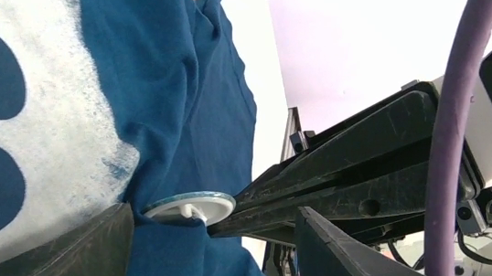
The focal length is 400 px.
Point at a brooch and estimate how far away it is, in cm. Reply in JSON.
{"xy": [188, 207], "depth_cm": 16.8}
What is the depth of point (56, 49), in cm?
14.1
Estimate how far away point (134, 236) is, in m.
0.17
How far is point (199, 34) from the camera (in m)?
0.25
